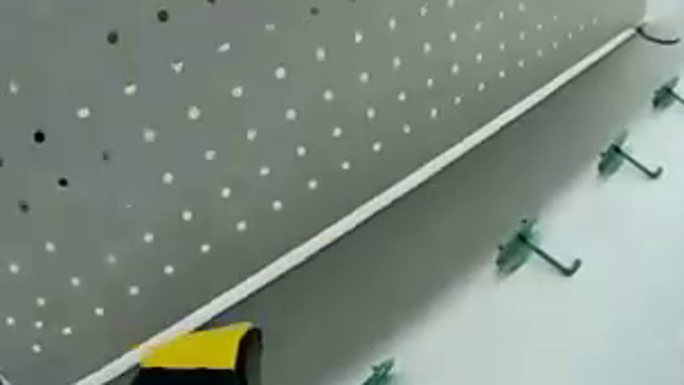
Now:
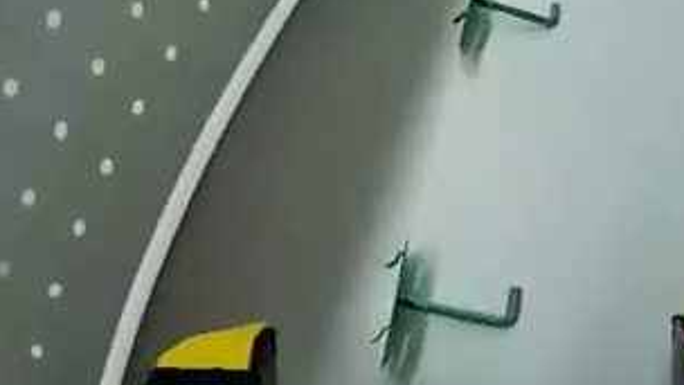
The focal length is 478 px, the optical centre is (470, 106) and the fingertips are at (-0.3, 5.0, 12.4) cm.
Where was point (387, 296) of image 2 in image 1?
out of view
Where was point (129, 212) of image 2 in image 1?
[201, 275]
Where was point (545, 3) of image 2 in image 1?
[571, 257]
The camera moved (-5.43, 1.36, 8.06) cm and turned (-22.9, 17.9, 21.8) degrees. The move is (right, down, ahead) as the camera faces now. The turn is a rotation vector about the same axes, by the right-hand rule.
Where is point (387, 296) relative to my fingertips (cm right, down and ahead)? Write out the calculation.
Match in image 1: out of view, so can't triangulate
Estimated depth ≈ 15.7 cm
Right of the camera ≈ -2.9 cm
Down from the camera ≈ 6.7 cm
Offset = (right, down, depth) − fingertips = (-2.9, 6.7, 15.7) − (-0.3, 5.0, 12.4) = (-2.6, 1.7, 3.3) cm
Between the fingers? no
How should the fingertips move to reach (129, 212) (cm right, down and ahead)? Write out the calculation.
Match in image 1: (201, 275)
Lens distortion: too large to triangulate
Estimated depth ≈ 14.8 cm
Right of the camera ≈ -13.3 cm
Down from the camera ≈ 4.1 cm
Offset = (right, down, depth) − fingertips = (-13.3, 4.1, 14.8) − (-0.3, 5.0, 12.4) = (-13.0, -0.9, 2.4) cm
Between the fingers? no
